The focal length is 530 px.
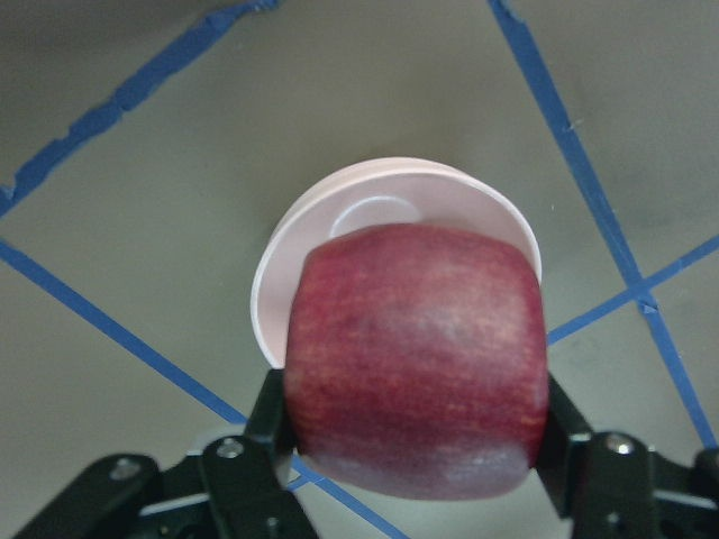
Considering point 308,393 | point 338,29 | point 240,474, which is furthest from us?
point 338,29

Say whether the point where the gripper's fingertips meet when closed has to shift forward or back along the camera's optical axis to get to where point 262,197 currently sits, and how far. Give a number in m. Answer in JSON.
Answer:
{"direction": "forward", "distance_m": 0.087}

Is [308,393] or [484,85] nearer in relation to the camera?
[308,393]

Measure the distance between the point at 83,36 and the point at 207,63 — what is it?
46 millimetres

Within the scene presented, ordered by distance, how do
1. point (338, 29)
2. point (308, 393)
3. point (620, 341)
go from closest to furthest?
point (308, 393), point (338, 29), point (620, 341)

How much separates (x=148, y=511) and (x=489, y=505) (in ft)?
1.222

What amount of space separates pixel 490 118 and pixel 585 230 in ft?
0.290

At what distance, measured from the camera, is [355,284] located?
127 millimetres

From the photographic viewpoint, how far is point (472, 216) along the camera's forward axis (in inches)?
9.03

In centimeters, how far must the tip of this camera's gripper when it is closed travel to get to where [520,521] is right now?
34.3

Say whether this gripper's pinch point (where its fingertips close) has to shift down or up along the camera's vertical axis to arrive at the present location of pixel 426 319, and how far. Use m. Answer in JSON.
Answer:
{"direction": "up", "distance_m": 0.027}

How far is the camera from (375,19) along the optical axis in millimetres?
212

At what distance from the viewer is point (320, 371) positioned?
122mm

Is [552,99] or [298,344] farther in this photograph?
[552,99]

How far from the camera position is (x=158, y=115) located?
0.722 feet

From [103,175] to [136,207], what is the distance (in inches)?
0.75

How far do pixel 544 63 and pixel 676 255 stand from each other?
14.7 centimetres

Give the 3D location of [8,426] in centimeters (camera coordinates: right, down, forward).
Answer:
(-20.8, 9.2, 30.1)

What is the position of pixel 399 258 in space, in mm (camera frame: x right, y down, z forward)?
(8, -2, 128)

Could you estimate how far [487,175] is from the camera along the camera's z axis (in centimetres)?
25.6

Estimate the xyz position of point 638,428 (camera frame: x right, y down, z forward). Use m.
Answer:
(0.198, 0.118, 0.385)

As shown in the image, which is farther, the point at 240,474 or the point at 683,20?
the point at 683,20

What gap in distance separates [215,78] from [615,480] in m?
0.199

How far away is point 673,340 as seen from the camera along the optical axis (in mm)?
339

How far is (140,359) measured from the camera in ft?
0.947

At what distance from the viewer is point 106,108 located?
0.216 metres

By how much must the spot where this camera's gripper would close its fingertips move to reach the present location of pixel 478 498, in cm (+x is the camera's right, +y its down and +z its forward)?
(1.6, 1.8, -3.0)
